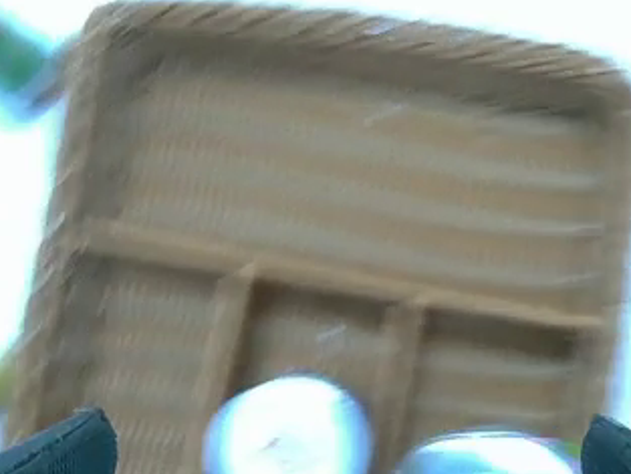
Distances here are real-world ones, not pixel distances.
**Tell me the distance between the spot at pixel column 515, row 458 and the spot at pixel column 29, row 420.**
That's roughly 25.3 cm.

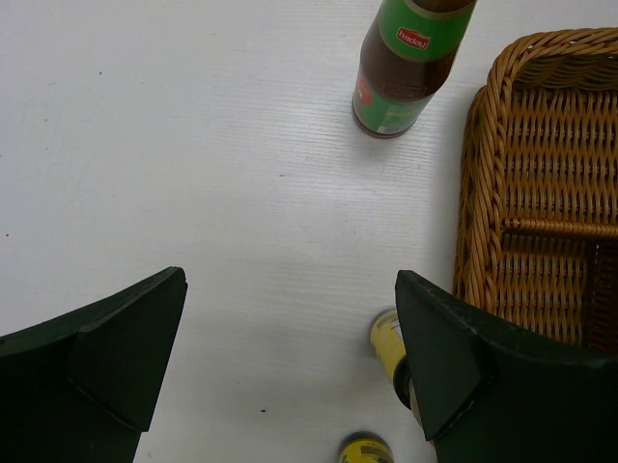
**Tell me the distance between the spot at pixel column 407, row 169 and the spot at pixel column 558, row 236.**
That's roughly 11.6 cm.

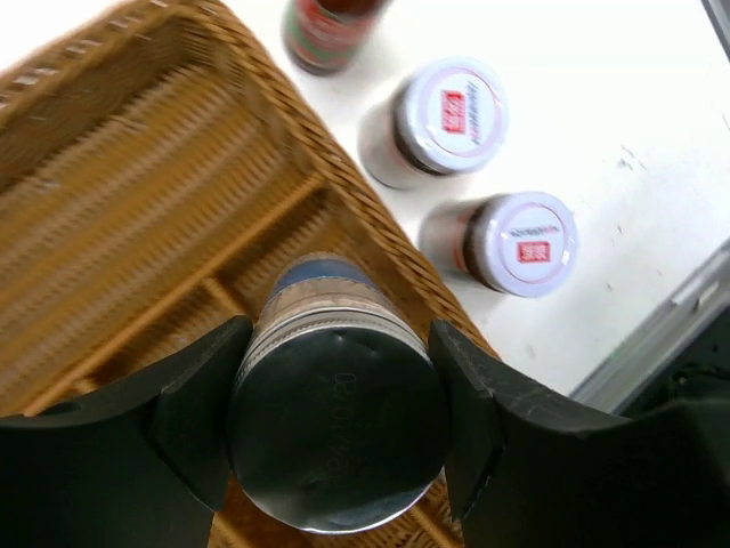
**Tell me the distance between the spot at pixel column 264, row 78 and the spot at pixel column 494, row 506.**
That's roughly 23.1 cm.

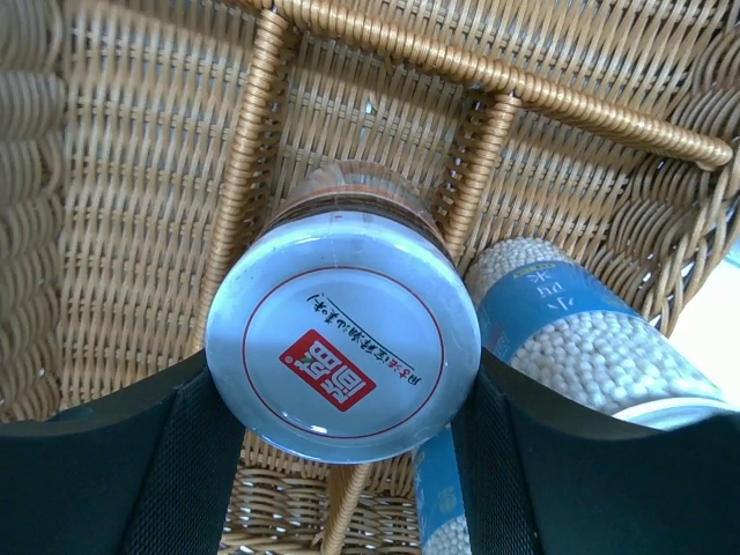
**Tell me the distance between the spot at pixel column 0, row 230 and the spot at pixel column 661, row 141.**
That's roughly 25.6 cm.

